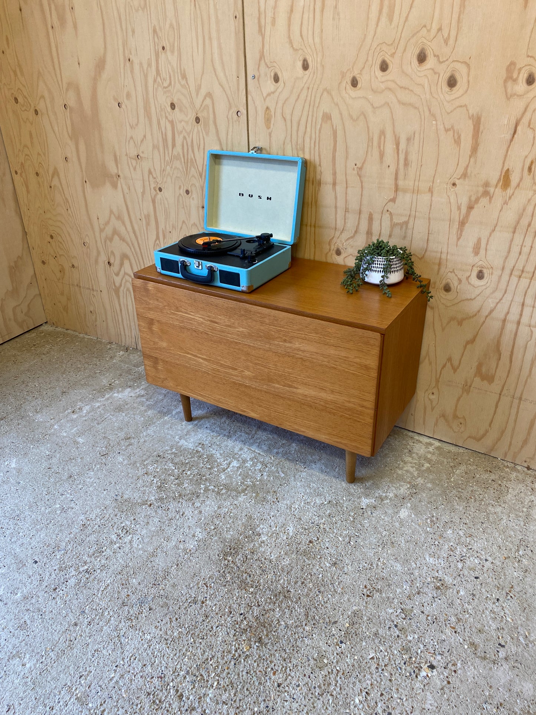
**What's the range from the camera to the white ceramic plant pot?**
around 222 cm

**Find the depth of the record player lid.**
around 250 cm

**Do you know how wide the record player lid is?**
around 35 cm

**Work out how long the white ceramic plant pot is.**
around 14 cm

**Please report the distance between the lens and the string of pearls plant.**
around 221 cm

